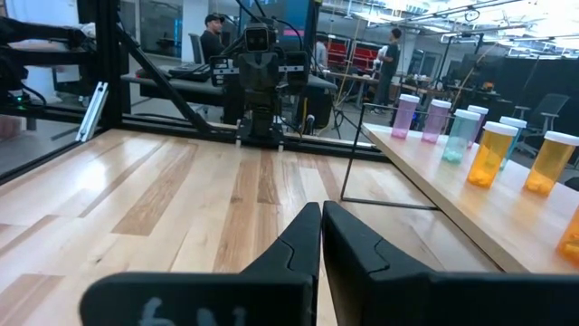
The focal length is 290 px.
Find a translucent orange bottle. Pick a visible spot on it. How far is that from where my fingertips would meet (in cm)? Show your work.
Where the fingertips would meet: pixel (321, 214), depth ≈ 10.9 cm
Translucent orange bottle: pixel (499, 134), depth ≈ 27.0 cm
Ahead = object depth − fingertip depth = 27.0 − 10.9 = 16.1 cm
Right of the fingertips ≈ 18.1 cm
Down from the fingertips ≈ -4.6 cm
Distance = √(ahead² + right² + down²) = √(16.1² + 18.1² + (-4.6)²) = 24.7 cm
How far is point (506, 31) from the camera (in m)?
3.60
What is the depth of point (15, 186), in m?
0.42
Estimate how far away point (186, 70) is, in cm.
120.0
